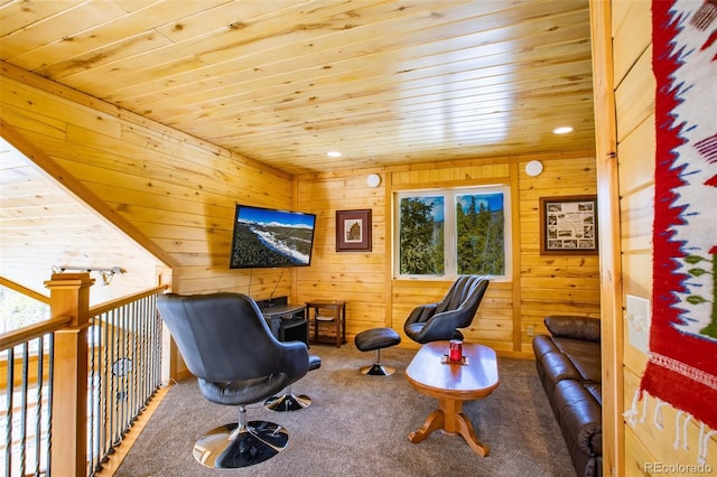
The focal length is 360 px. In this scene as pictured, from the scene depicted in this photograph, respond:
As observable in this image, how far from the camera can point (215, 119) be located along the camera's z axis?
9.86ft

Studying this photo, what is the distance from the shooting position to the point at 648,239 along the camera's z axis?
777 millimetres

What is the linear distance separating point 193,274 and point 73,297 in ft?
6.06

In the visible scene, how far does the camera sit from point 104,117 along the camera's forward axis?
2688mm

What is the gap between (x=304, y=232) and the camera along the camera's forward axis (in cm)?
445

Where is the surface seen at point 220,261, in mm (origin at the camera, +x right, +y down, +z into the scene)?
(-1451, 241, 3748)

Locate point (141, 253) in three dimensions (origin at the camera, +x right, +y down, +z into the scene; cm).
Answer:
(-191, 13, 315)

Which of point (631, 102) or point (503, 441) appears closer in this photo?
point (631, 102)

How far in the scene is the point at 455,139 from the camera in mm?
3549

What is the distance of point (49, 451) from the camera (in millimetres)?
1631

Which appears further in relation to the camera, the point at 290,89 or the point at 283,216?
the point at 283,216

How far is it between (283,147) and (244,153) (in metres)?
0.56

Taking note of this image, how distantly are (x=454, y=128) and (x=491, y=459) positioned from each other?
255cm

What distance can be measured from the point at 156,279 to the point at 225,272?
0.73m

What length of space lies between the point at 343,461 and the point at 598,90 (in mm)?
2160

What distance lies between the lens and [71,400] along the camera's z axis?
1627mm

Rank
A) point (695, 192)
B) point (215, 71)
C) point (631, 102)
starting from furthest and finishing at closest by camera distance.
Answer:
point (215, 71)
point (631, 102)
point (695, 192)

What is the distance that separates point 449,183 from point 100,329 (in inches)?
145

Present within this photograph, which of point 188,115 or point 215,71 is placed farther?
point 188,115

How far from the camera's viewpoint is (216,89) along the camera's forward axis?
2.45 m

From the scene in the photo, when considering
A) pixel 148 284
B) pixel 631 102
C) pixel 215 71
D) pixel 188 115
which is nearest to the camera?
pixel 631 102

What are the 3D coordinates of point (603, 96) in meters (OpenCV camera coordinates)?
(0.68, -0.39, 0.99)

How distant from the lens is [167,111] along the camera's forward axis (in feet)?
9.32
